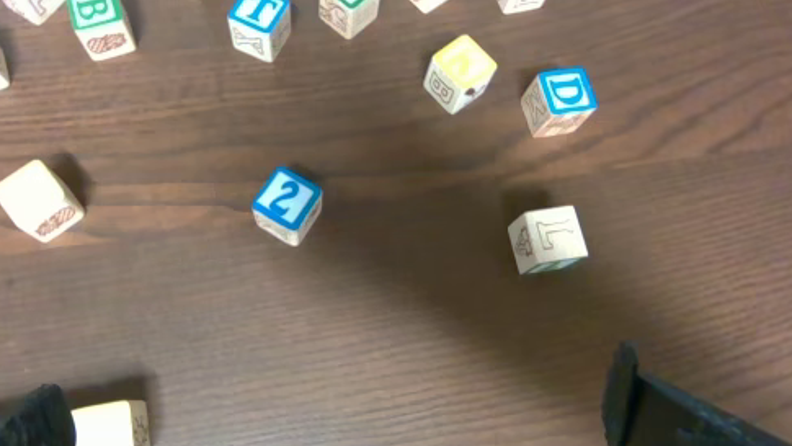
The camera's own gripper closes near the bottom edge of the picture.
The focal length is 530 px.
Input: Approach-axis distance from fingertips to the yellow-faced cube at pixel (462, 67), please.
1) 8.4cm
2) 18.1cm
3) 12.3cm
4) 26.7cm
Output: 4
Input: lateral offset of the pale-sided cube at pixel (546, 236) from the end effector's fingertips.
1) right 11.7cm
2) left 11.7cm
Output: 1
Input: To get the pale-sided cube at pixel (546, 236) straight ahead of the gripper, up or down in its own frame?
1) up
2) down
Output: 2
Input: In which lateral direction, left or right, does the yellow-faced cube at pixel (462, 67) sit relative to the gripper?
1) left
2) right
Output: 2
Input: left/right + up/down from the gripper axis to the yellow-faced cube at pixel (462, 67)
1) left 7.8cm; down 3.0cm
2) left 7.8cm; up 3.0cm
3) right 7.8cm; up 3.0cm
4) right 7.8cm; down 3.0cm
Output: 3
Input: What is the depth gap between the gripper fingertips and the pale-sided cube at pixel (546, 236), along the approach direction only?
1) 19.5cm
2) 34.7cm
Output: 1
